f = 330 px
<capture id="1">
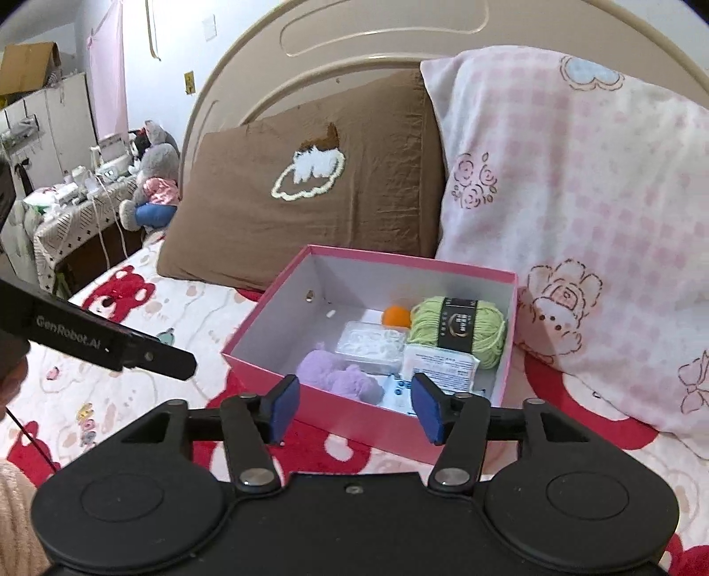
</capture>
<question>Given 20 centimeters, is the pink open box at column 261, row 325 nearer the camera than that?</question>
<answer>Nope</answer>
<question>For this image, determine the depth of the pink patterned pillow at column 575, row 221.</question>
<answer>28.8 centimeters</answer>
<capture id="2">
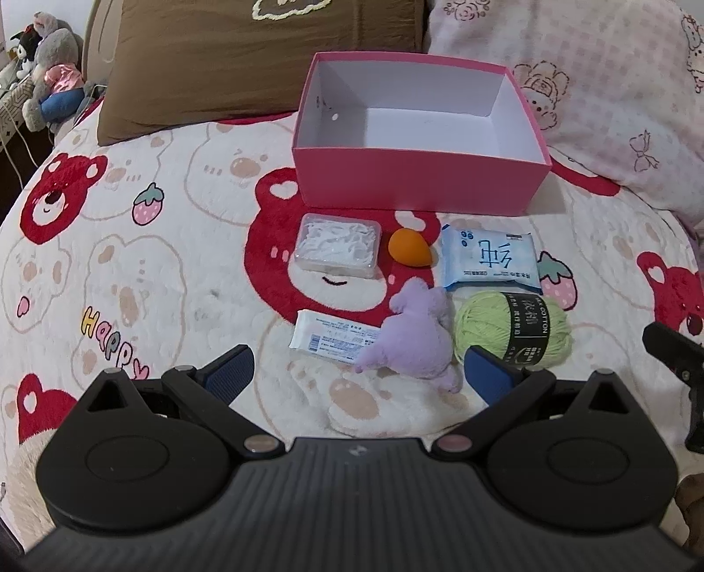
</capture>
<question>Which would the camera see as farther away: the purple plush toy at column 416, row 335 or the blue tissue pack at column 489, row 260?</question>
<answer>The blue tissue pack</answer>
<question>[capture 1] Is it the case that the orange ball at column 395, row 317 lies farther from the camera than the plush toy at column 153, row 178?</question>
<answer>Nope</answer>
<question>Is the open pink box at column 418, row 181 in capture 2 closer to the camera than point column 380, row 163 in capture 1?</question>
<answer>Yep</answer>
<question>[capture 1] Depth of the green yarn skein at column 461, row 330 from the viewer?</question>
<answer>35.5 centimeters</answer>
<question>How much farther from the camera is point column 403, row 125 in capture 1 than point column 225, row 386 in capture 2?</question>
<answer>27.4 centimeters</answer>
